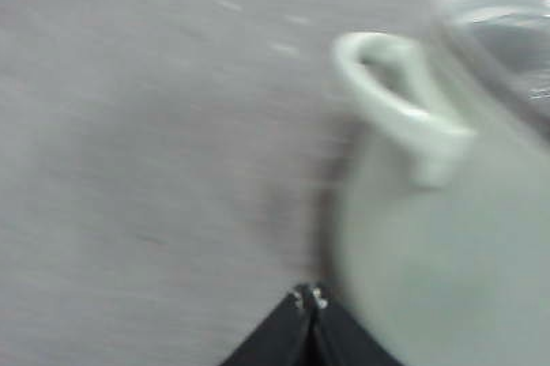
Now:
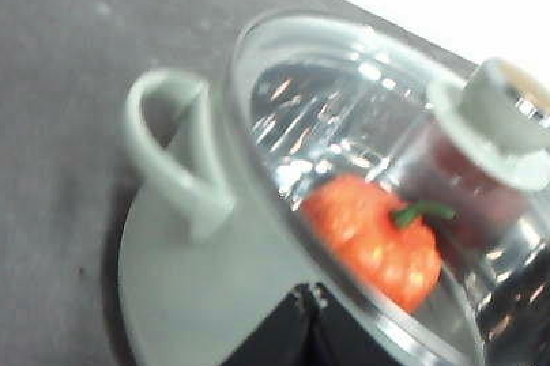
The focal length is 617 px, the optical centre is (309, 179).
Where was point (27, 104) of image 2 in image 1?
[228, 126]
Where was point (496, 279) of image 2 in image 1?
out of view
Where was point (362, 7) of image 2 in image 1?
hidden
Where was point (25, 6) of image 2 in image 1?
[216, 49]
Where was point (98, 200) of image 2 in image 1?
[303, 205]
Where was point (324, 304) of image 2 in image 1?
on the gripper
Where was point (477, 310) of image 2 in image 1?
out of view
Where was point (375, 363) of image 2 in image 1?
on the gripper
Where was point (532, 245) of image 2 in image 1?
out of view
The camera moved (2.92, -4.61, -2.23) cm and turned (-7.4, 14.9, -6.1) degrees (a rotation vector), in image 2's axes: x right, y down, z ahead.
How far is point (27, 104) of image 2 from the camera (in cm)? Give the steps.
In image 1: (228, 126)
Lens distortion: small
With the camera's turn undone = (228, 126) rotated by (7.4, -14.9, 6.1) degrees = (63, 19)
Shift in y = 19 − 104 = -85 px
Pixels from centre = 19 − 179 = -160 px
Depth = (focal length × move down − pixels from centre × move ahead) ÷ shift = (617 × (-4.61) − (-160) × (-2.23)) ÷ (-85) = (-2844.37 − 356.8) ÷ (-85) = -3201.17 ÷ (-85) = 37.7 cm
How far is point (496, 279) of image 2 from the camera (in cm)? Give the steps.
In image 1: out of view, so can't triangulate
Depth by eye ≈ 37.5 cm
